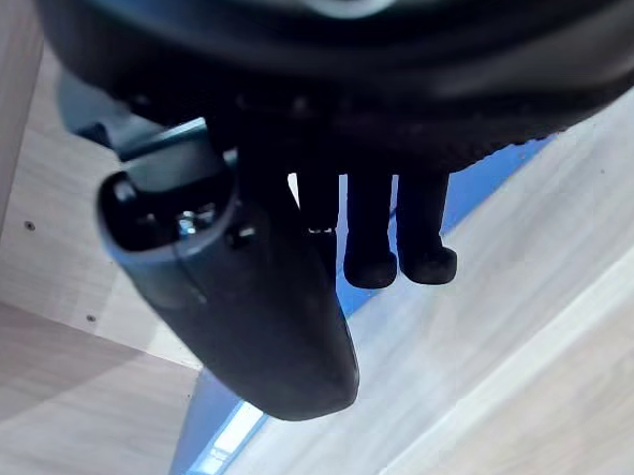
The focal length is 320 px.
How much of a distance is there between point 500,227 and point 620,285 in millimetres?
58

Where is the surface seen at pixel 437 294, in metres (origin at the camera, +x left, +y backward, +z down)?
(-0.069, -0.180, 0.032)

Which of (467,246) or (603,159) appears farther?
(467,246)

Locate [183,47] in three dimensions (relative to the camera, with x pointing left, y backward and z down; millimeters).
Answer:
(17, -43, -24)

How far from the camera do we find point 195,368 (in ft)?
1.819

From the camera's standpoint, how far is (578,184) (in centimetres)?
13.6

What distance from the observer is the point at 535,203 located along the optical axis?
151 millimetres

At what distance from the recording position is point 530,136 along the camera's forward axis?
62 millimetres

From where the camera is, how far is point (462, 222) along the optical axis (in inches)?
7.44

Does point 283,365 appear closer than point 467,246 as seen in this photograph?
Yes

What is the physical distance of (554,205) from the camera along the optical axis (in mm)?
142

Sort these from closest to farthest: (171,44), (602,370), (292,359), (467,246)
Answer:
(171,44) < (292,359) < (602,370) < (467,246)

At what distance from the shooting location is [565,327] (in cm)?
12.0

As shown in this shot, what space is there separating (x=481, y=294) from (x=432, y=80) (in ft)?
0.440

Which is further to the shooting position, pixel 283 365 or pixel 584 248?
pixel 584 248

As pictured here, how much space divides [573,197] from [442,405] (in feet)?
0.357

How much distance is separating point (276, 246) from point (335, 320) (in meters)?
0.032

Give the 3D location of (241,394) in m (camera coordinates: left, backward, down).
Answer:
(0.020, -0.085, 0.041)

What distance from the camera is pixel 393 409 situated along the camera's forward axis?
171mm

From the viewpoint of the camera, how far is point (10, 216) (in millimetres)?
451

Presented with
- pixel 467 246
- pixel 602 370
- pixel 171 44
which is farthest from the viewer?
pixel 467 246

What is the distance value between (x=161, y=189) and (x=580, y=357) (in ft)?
0.511

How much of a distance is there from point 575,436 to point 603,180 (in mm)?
108
